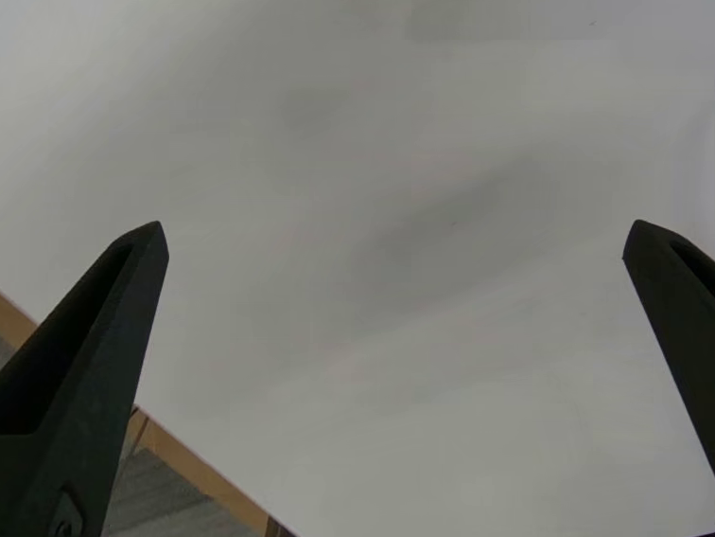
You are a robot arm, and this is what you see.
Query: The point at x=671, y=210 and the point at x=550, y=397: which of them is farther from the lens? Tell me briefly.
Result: That would be the point at x=550, y=397.
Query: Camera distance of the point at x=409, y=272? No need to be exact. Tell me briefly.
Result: Approximately 22cm.
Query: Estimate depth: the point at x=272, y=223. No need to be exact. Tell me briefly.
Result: I'd say 22cm.
